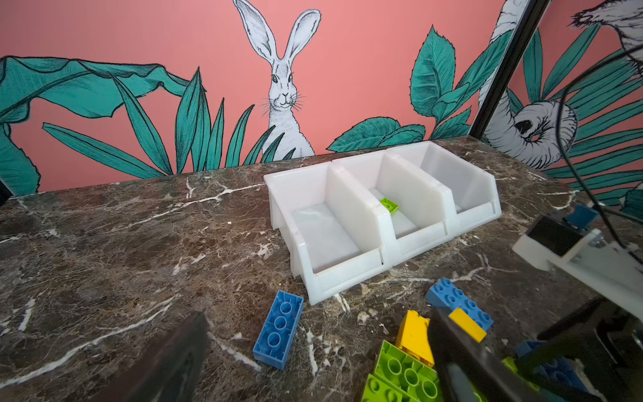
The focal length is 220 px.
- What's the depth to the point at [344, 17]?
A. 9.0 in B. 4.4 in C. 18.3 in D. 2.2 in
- C.
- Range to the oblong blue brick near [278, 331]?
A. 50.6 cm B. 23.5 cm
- B.
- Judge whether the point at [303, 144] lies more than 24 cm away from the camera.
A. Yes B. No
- A.
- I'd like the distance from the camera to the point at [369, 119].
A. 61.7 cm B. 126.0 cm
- A.
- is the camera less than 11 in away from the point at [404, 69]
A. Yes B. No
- B.
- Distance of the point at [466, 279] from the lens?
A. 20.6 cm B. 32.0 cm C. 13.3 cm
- B.
